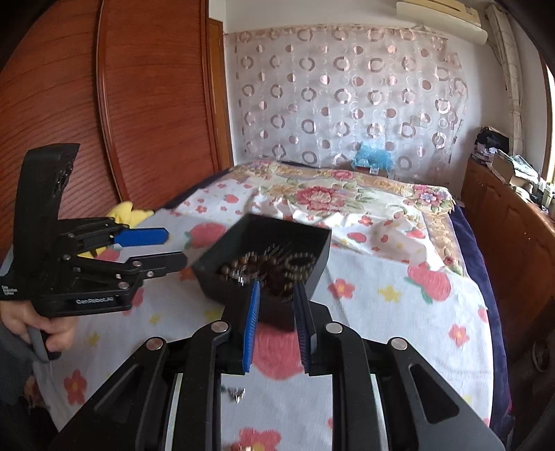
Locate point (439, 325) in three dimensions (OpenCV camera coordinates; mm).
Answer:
(199, 112, 186)

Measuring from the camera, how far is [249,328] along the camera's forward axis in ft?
0.256

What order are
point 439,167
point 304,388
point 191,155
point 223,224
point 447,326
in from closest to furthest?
point 304,388 → point 447,326 → point 223,224 → point 191,155 → point 439,167

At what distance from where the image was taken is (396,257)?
0.621 metres

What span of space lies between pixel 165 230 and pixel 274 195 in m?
0.940

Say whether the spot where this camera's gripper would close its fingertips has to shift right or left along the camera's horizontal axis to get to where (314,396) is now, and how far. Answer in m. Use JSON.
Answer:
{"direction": "right", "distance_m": 0.034}

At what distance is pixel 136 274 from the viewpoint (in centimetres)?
12.7

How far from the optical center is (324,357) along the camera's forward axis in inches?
2.67

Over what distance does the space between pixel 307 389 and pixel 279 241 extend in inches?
7.88

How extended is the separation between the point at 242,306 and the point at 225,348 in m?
0.025

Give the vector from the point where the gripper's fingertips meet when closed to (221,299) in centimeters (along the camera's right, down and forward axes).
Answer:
(-6.6, 4.0, 10.8)

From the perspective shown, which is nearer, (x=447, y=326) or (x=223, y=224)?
(x=447, y=326)

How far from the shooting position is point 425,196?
1.010m

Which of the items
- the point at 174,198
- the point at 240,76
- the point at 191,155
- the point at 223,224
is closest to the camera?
the point at 223,224

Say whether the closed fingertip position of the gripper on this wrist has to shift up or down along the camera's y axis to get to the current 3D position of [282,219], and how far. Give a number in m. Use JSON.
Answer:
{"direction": "up", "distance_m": 0.056}

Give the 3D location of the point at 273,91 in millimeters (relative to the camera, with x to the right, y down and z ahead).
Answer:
(-29, -1395, 1755)

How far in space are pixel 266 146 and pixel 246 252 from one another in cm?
205.0

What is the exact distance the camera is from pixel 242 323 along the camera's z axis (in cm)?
8.0

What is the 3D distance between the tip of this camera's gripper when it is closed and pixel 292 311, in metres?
0.065

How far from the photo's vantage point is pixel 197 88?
3.256 ft

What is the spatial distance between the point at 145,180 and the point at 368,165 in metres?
1.724

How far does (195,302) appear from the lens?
0.252 metres

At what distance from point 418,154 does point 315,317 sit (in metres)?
2.059

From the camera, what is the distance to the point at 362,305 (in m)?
0.233

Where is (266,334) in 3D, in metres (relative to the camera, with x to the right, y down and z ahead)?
(-0.011, 0.109, 0.213)

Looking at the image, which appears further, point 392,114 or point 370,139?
point 370,139

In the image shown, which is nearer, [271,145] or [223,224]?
[223,224]
